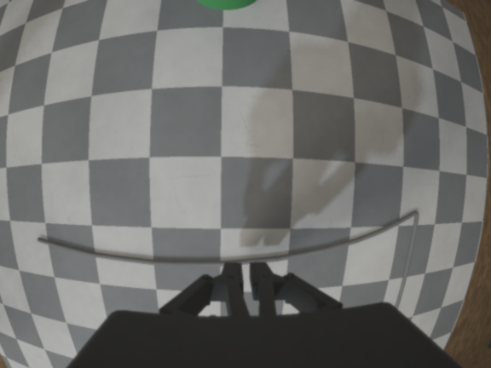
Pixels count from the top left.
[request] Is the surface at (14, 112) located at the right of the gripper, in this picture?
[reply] no
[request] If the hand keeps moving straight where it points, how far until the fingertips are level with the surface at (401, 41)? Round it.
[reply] about 0.02 m
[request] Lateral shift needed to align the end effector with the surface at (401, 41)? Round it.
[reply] 0.16 m right
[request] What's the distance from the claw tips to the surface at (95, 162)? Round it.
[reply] about 0.14 m
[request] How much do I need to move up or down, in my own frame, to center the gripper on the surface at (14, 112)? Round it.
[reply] 0.14 m up
